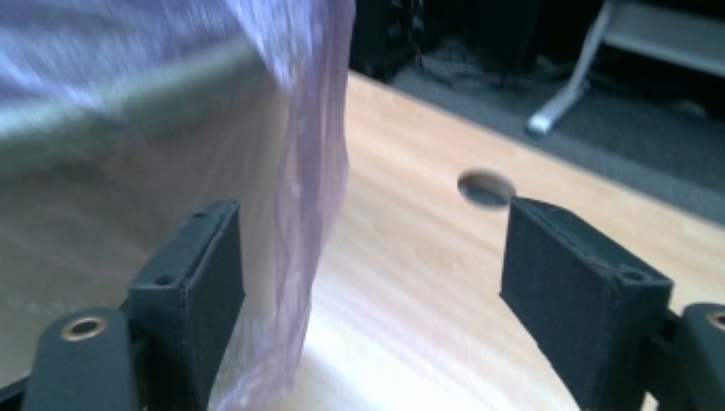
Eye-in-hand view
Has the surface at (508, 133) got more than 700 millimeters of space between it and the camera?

Yes.

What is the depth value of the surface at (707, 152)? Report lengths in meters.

1.643 meters.

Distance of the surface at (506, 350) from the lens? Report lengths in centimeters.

28.5 centimeters.

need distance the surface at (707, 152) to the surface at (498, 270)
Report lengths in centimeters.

171.8 centimeters.

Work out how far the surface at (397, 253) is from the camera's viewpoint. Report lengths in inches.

13.1 inches.

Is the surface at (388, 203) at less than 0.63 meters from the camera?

Yes.

